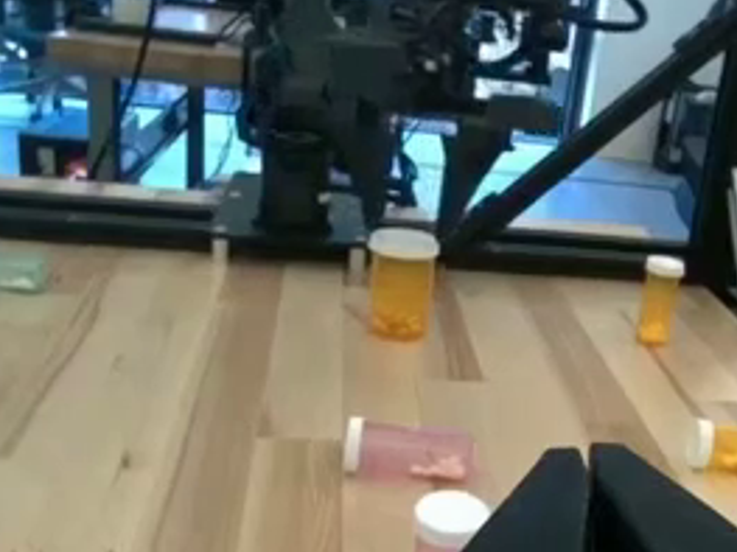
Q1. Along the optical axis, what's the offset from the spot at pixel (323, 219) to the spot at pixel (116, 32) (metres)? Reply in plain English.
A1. The spot at pixel (116, 32) is farther by 1.384 m.

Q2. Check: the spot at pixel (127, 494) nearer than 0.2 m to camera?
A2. no

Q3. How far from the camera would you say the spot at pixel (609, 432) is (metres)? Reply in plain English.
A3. The depth is 0.512 m.

